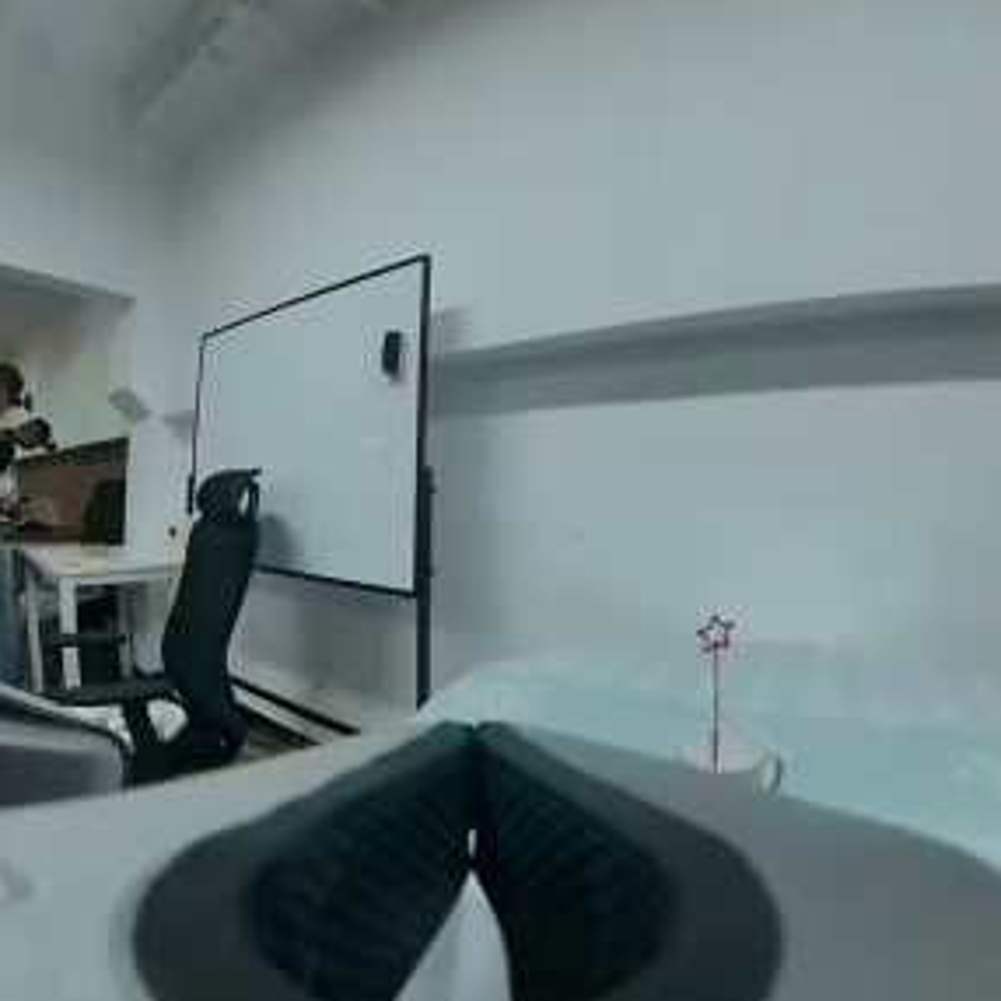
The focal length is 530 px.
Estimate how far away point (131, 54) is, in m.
2.136
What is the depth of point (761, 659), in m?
0.959
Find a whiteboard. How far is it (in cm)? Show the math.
Location: (299, 400)
Opposite edges: (304, 575), (314, 296)
Size in the image = sqrt((314 - 304)^2 + (575 - 296)^2) = 279 px
Real size ≈ 87.4 cm
Distance = focal length * real size / size in the image = 530 * 87.4 / 279 = 166.0 cm
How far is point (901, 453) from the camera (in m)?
0.961
